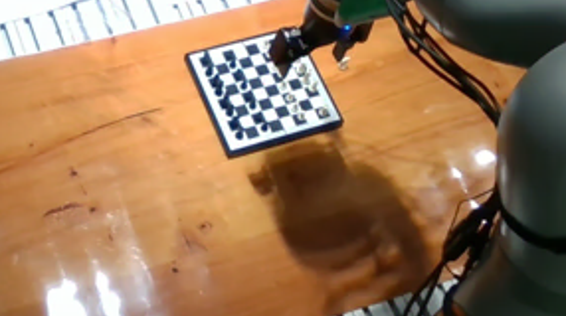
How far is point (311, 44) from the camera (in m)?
1.25
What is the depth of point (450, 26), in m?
0.87
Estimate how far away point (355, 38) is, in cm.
130.3
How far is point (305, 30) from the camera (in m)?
1.24
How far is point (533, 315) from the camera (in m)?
0.87
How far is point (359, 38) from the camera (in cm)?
130.3
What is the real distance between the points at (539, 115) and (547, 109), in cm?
0.8
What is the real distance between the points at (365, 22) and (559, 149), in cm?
59.2
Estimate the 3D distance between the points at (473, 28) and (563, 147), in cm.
18.2
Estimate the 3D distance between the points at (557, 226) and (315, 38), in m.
0.55
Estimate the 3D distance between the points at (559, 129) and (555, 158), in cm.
2.4
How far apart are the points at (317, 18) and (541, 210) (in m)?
0.51
